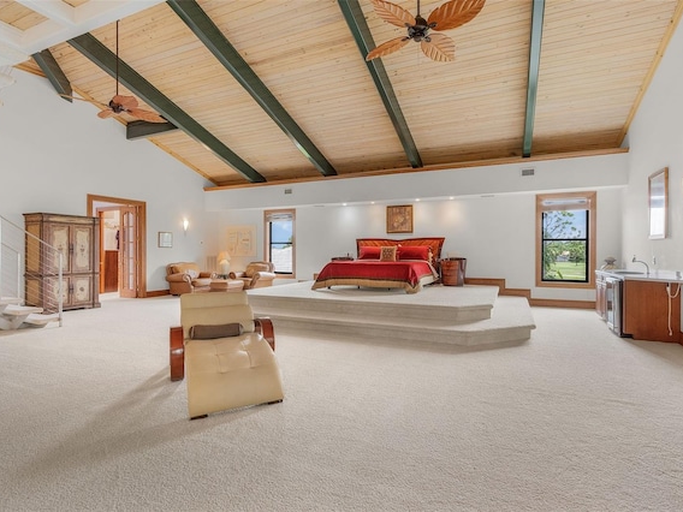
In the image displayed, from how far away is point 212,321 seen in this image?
3.51 meters

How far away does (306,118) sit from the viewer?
24.5 ft

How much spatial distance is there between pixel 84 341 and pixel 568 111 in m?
7.96

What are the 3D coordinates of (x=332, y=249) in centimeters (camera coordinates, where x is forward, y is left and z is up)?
(965, 22, 17)

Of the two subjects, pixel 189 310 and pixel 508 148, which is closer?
pixel 189 310

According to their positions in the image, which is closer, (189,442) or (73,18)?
(189,442)

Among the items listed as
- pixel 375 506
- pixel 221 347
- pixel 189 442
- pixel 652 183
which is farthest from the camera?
pixel 652 183

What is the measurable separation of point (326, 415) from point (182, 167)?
29.8 feet

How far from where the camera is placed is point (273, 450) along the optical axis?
219 centimetres

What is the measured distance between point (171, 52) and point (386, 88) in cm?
363

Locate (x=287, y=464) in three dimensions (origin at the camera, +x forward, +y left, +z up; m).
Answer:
(2.04, 0.28, -1.12)

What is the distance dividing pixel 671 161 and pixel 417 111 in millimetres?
3769

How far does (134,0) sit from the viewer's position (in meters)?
3.48

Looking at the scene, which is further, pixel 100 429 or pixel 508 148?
pixel 508 148

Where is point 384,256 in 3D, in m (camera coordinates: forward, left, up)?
(8.18, -0.93, -0.01)

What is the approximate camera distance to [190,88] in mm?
7140

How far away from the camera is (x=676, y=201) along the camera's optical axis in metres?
4.49

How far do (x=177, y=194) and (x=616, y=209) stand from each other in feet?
32.3

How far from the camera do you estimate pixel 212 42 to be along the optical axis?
226 inches

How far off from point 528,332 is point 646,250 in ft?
8.70

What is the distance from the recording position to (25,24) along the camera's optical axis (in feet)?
15.2

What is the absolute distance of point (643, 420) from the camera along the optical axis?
8.05 feet

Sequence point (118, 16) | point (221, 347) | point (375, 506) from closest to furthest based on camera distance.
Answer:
1. point (375, 506)
2. point (221, 347)
3. point (118, 16)
